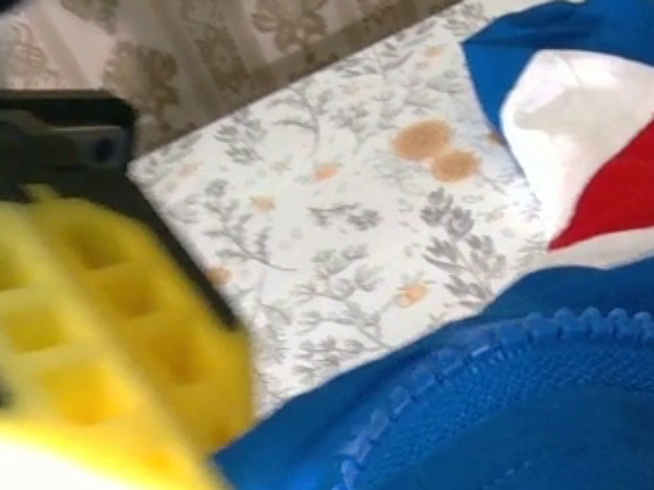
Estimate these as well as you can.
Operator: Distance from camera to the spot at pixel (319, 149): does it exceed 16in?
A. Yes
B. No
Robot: A
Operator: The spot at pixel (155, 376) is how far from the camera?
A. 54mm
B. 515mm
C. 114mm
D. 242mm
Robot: C
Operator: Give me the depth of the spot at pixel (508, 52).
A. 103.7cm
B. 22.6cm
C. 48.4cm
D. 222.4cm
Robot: C
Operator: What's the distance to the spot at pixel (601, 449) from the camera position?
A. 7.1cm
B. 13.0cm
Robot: A
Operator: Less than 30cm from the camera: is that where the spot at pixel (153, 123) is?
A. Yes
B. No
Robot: B
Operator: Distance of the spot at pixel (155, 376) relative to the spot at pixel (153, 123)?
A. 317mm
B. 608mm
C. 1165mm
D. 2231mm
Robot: B
